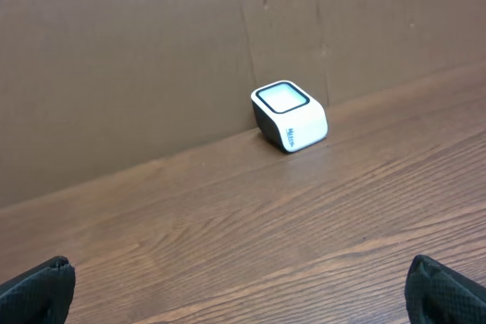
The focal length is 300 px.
Query: Would a 8.3 centimetres slot accommodate the scanner widthwise?
Result: no
